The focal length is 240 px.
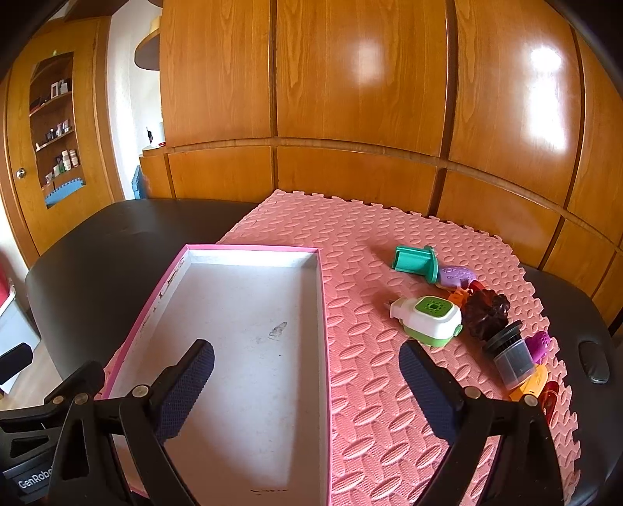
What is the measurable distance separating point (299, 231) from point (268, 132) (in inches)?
11.02

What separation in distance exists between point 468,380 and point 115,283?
0.53 meters

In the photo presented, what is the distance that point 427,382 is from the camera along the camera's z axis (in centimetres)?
7.6

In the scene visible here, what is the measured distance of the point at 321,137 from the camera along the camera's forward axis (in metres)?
0.47

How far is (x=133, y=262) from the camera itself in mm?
377

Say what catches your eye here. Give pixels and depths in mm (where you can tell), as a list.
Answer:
- grey capped cup (512, 358)
- shallow pink-rimmed box (249, 250): 312 mm
- black worktop (97, 234)
- white-and-green gadget (428, 319): 207 mm
- pink foam mat (351, 241): 387 mm

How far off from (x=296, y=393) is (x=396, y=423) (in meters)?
0.09

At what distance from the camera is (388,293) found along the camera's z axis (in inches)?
11.65

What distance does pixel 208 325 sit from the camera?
0.789 feet

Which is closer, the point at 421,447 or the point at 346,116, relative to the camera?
the point at 421,447

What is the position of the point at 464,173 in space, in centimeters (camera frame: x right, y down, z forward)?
(34.2, -21.3, 40.6)

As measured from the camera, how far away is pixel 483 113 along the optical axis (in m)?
0.31

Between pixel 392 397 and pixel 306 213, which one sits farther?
pixel 306 213

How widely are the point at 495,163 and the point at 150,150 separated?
3.402 ft

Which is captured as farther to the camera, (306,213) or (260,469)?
(306,213)

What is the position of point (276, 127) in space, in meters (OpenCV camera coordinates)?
(-0.070, -0.333, 0.481)

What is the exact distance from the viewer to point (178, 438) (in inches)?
5.57

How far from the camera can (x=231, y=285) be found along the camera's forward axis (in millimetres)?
292
